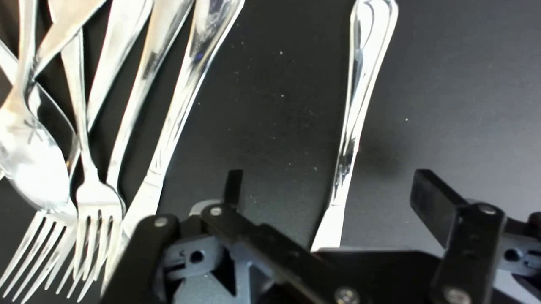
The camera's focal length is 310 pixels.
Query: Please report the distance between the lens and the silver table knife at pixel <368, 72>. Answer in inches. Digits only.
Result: 6.5
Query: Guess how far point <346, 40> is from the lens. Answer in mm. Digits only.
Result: 162
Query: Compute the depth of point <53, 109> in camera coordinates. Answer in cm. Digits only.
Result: 17.6
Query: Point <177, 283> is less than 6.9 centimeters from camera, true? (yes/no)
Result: No.
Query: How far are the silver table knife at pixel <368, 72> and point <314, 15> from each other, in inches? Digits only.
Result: 1.6
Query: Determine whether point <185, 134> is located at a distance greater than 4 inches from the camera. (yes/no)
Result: Yes.
